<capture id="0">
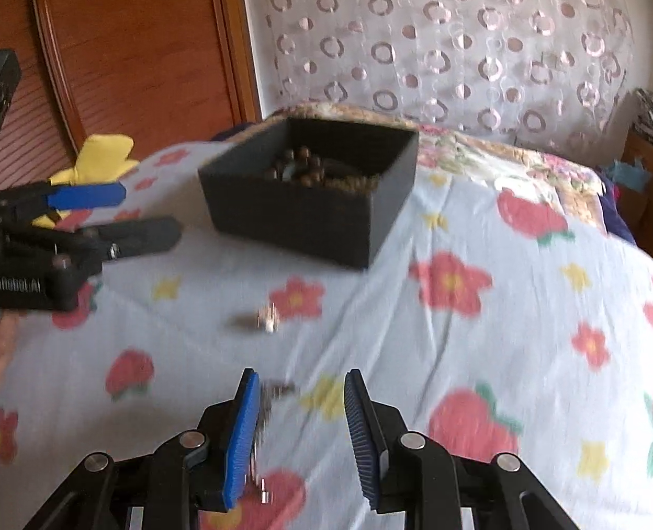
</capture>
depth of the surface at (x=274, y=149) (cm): 28.2
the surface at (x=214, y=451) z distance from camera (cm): 6.4
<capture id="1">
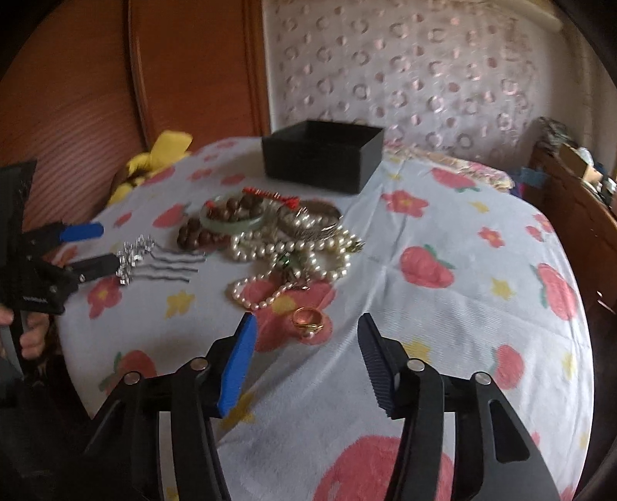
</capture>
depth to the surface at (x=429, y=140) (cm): 164.8
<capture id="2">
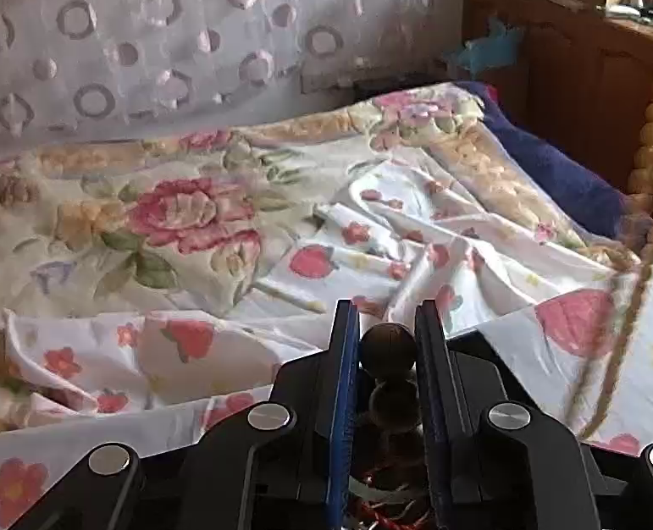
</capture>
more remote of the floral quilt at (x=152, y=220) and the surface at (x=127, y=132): surface at (x=127, y=132)
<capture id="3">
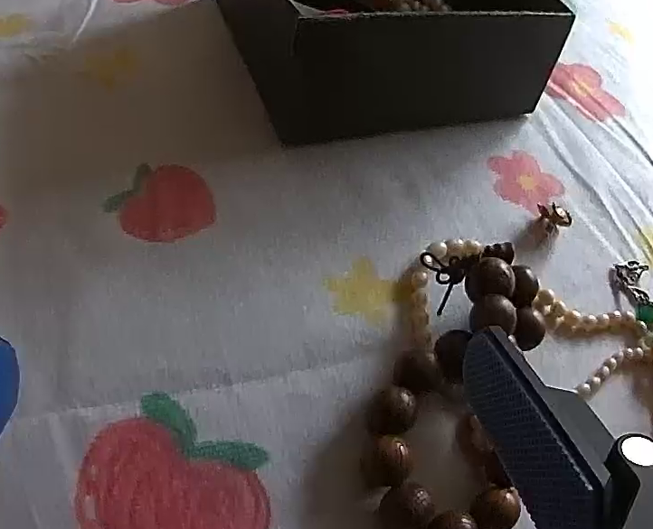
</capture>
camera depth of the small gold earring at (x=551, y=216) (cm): 20.0
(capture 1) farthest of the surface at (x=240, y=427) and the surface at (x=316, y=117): surface at (x=316, y=117)
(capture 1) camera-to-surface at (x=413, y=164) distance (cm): 33.1
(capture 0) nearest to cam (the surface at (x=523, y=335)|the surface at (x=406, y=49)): surface at (x=523, y=335)
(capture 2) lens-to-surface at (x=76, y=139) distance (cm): 183.6
